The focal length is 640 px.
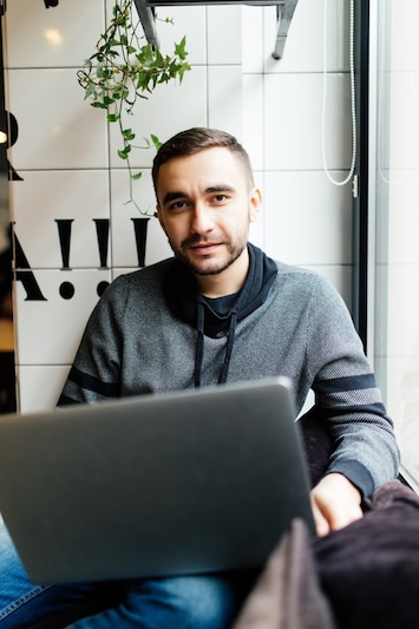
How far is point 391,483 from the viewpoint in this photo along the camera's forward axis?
1.10 metres

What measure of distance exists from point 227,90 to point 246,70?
0.25ft

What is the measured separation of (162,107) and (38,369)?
81 cm

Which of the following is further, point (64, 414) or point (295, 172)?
point (295, 172)

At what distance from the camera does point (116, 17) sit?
5.48ft

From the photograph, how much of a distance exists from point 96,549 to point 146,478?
164mm

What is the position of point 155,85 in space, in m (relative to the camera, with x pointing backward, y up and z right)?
(-1.61, 0.58, -0.14)

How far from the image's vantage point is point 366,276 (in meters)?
1.73

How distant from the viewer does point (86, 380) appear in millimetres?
1503

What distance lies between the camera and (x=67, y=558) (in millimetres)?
867

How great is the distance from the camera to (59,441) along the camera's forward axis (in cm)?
76

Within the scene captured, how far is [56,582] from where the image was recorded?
0.90 metres

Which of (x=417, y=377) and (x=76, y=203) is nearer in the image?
(x=417, y=377)

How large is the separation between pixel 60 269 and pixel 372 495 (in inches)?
43.0

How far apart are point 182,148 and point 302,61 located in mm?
570

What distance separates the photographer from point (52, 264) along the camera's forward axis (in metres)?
1.80

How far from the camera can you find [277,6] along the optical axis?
5.00ft

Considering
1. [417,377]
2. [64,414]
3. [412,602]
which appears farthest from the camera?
[417,377]

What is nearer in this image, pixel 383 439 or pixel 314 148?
pixel 383 439

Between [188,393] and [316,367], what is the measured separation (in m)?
0.69

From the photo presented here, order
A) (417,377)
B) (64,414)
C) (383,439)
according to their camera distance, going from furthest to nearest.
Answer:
(417,377) → (383,439) → (64,414)

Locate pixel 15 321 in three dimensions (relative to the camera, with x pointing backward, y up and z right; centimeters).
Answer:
(-182, -2, -55)

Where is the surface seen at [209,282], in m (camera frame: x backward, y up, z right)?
(-1.47, 0.07, 0.00)
